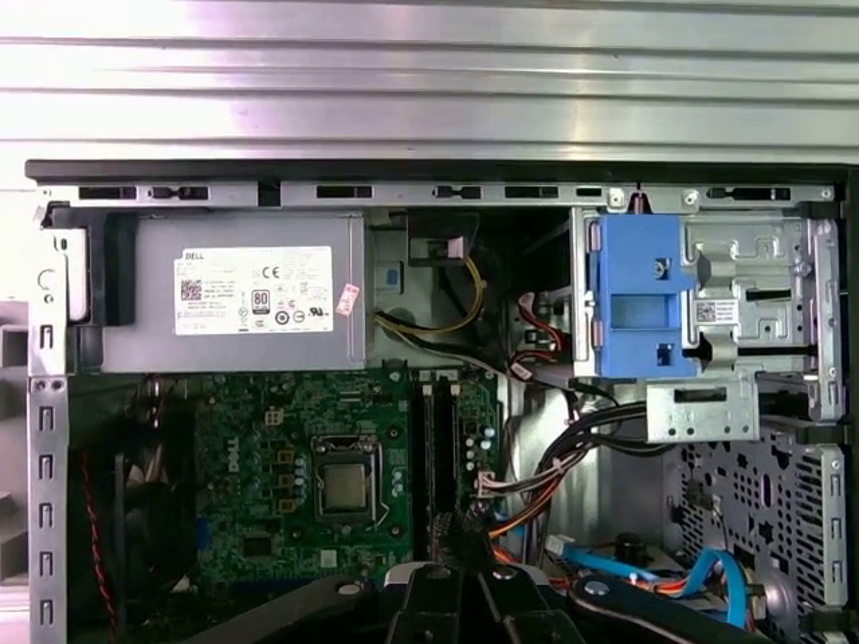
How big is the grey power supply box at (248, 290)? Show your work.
Actual size ≈ 11.2 cm
Endpoints: (136, 293), (364, 288)
Apparent size = √((364 - 136)² + (293 - 288)²) = 228 px
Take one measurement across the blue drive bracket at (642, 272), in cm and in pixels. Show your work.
Actual size ≈ 8.1 cm
Endpoints: (641, 214), (644, 377)
Apparent size = √((644 - 641)² + (377 - 214)²) = 163 px
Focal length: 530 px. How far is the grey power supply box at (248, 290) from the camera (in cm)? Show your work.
Distance = focal length × actual size / apparent size = 530 × 11.2 / 228 = 26.0 cm
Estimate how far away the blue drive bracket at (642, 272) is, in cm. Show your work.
Distance = focal length × actual size / apparent size = 530 × 8.1 / 163 = 26.3 cm
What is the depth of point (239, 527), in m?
0.399
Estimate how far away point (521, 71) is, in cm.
43.2
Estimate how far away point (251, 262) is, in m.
0.264
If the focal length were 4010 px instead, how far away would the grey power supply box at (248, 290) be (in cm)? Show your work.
Distance = focal length × actual size / apparent size = 4010 × 11.2 / 228 = 197.0 cm
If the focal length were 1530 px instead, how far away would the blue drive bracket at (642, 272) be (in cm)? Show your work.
Distance = focal length × actual size / apparent size = 1530 × 8.1 / 163 = 76.0 cm
